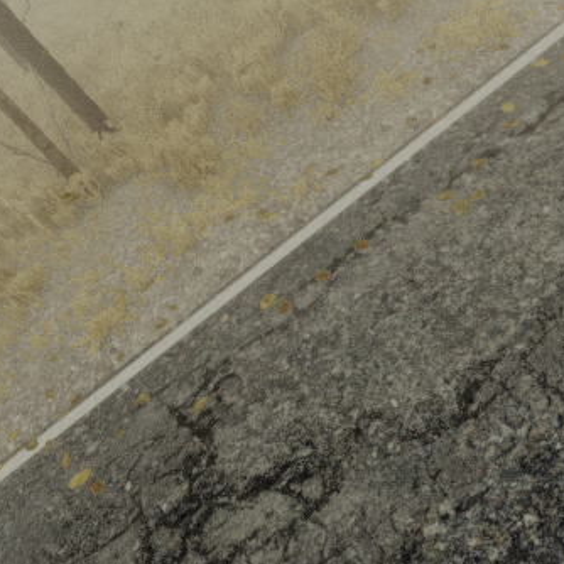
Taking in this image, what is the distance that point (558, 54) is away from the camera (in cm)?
501

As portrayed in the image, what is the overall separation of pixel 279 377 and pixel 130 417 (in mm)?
1441

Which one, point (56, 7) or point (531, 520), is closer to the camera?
point (531, 520)

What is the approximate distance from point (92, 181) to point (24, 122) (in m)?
0.99

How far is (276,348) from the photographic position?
450 cm

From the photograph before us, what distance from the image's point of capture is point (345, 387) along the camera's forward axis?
394 cm

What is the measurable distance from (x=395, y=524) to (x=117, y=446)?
2.57 m

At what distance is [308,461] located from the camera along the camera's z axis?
12.2 feet

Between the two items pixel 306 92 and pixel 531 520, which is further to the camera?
pixel 306 92

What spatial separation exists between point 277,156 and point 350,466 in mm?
3936

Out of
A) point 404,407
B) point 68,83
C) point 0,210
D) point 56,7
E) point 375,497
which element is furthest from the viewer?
point 56,7

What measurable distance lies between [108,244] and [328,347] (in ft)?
12.1

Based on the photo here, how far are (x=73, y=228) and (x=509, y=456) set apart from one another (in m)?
5.84

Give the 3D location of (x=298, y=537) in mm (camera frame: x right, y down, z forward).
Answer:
(117, 1677, 3440)

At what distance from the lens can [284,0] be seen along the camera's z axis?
7576mm

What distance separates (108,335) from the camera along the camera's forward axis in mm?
5931

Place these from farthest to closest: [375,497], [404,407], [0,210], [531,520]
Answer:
[0,210] → [404,407] → [375,497] → [531,520]

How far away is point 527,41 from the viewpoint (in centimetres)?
551

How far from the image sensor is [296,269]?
16.3ft

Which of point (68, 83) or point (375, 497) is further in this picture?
point (68, 83)

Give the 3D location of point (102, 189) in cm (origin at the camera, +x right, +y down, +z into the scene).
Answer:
(-231, -118, 779)

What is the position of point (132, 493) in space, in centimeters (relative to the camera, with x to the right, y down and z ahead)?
(-113, 166, 433)

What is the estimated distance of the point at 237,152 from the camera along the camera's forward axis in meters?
6.71
